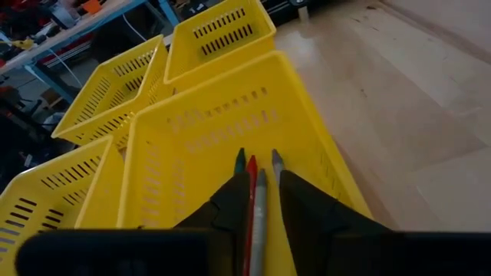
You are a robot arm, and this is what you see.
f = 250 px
[request] In order to align with the bin at 192,153, should the arm translate left or right?
[reply] left
[request] What is the distance between the camera and the bin at 192,153 in millimeters?
[reply] 208
